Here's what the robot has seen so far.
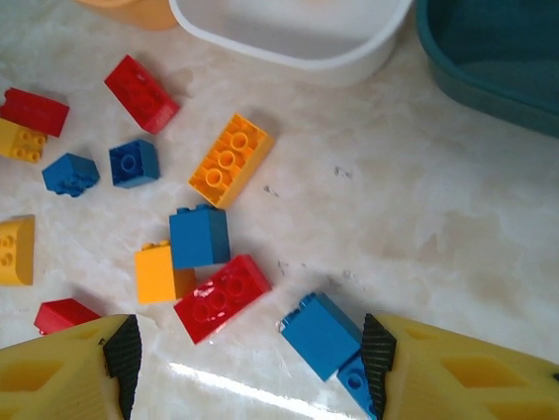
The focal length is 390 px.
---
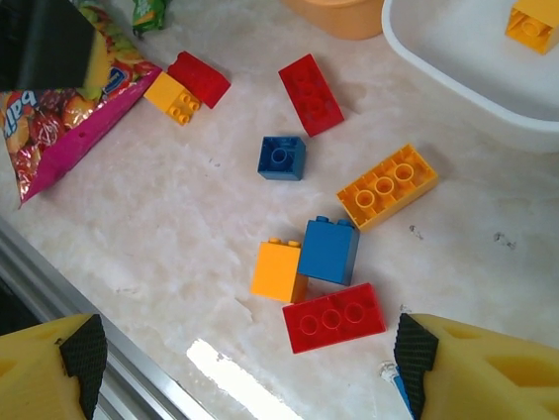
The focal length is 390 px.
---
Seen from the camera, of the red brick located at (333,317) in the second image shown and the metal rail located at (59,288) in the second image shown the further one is the metal rail.
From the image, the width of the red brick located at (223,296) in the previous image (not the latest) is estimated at 0.030 metres.
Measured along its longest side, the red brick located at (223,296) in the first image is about 0.066 metres.
